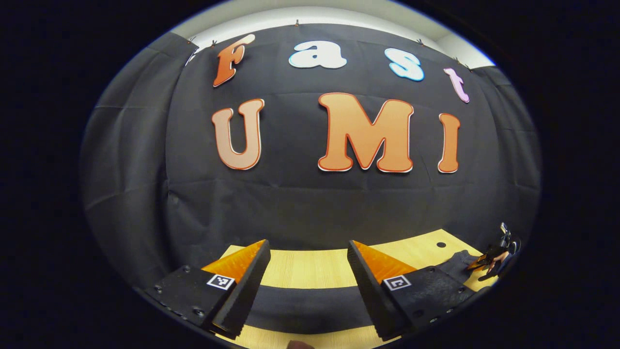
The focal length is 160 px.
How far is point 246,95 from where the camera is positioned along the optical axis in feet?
1.639

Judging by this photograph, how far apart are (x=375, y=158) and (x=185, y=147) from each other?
817mm

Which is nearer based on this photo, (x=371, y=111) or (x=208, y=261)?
(x=371, y=111)

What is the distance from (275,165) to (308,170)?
0.407 ft

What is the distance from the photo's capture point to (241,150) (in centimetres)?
56.9

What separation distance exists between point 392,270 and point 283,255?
64.3 cm

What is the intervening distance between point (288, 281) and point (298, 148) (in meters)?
0.553

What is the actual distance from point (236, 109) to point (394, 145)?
0.629 meters

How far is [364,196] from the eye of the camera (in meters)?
0.554

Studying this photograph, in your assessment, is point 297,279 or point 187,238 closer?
point 297,279

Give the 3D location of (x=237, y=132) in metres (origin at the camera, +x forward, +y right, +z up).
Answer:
(0.548, -0.294, 0.213)

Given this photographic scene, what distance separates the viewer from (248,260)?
0.101 meters

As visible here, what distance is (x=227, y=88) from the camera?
49.7 cm

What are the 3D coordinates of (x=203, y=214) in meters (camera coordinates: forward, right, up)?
(0.621, -0.531, -0.202)

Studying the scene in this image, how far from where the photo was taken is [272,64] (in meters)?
0.450

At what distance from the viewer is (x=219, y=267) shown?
0.081 m

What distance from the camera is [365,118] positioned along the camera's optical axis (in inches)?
18.81

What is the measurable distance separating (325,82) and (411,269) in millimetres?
608

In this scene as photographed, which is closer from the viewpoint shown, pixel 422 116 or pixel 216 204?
pixel 422 116

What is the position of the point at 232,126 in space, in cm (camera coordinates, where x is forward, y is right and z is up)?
(54.2, -31.9, 24.3)

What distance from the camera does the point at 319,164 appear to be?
0.542 m
